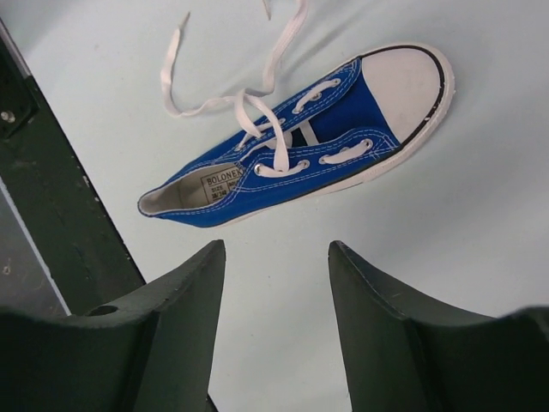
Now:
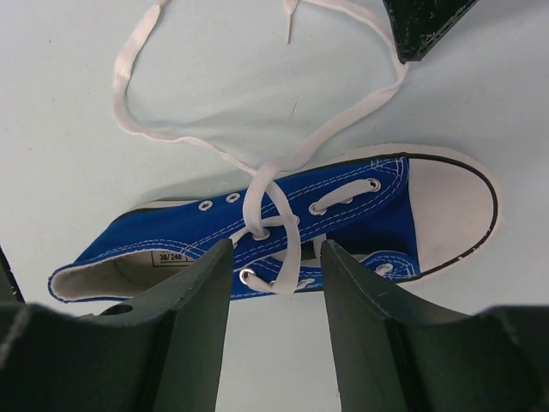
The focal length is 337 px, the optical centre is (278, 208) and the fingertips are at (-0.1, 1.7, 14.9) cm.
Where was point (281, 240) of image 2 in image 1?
[272, 132]
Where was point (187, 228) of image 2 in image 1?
[215, 152]
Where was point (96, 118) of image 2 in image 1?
[156, 115]
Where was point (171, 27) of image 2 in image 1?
[190, 40]
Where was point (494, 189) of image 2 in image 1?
[431, 52]
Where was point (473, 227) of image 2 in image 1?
[425, 89]
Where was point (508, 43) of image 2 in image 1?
out of view
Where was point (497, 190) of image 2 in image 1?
[434, 51]
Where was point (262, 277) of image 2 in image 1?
[268, 165]
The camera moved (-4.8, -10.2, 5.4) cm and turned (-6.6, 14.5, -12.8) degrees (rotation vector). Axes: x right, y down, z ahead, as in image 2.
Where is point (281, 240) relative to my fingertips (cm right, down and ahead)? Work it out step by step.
Match in image 1: (272, 132)
Lens distortion: small
With the camera's turn undone = (272, 132) rotated by (6.6, -14.5, 12.8) degrees = (206, 78)
Disparity in y = 78 - 240 = -162 px
Pixels from centre = 78 - 208 = -130 px
Depth = (focal length * move down - pixels from centre * move ahead) / disparity = (337 * (-10.2) - (-130) * 5.4) / (-162) = (-3437.4 - (-702)) / (-162) = -2735.4 / (-162) = 16.9 cm
Right of the camera = (x - centre x) * depth / focal length = (281 - 278) * 16.9 / 337 = 0.2 cm
Down from the camera = (y - centre y) * depth / focal length = (240 - 208) * 16.9 / 337 = 1.6 cm
From the fingertips = (right, down, depth) - fingertips = (0.2, 1.6, 16.9) - (-0.1, 1.7, 14.9) = (0.3, -0.1, 2.0) cm
Between the fingers? maybe
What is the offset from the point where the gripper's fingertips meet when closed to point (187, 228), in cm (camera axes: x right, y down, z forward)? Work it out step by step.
Match in image 1: (215, 152)
Lens distortion: small
With the camera's turn undone = (215, 152) rotated by (6.6, -14.5, 12.8) degrees = (138, 81)
Disparity in y = 81 - 228 = -147 px
Pixels from centre = 81 - 208 = -127 px
Depth = (focal length * move down - pixels from centre * move ahead) / disparity = (337 * (-10.2) - (-127) * 5.4) / (-147) = (-3437.4 - (-685.8)) / (-147) = -2751.6 / (-147) = 18.7 cm
Right of the camera = (x - centre x) * depth / focal length = (187 - 278) * 18.7 / 337 = -5.0 cm
Down from the camera = (y - centre y) * depth / focal length = (228 - 208) * 18.7 / 337 = 1.1 cm
From the fingertips = (right, down, depth) - fingertips = (-5.0, 1.1, 18.7) - (-0.1, 1.7, 14.9) = (-4.9, -0.6, 3.8) cm
Between the fingers? no
